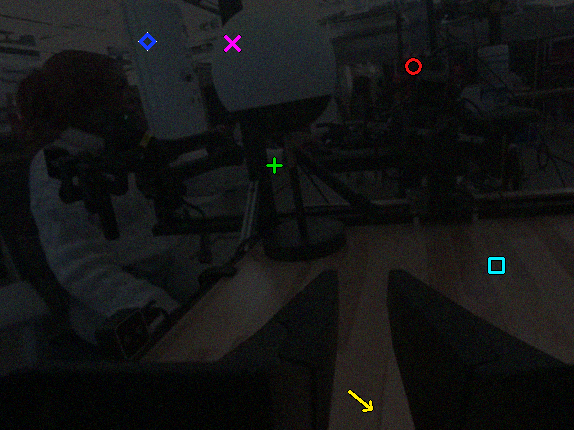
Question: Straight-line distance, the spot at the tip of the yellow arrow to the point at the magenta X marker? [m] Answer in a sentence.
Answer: My estimate is 0.516 m.

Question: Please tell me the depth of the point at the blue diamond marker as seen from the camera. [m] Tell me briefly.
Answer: Roughly 3.813 m from the viewpoint.

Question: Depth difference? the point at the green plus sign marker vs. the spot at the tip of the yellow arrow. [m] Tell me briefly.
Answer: by 0.509 m

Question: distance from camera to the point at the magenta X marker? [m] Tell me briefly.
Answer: Close to 0.584 m.

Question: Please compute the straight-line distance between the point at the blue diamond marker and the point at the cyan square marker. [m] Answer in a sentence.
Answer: They're about 4.047 m apart.

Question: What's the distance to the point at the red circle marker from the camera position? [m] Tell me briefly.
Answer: Close to 0.603 m.

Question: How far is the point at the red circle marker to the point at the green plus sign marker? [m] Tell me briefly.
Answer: Approximately 0.345 m.

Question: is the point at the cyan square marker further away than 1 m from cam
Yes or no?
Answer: no

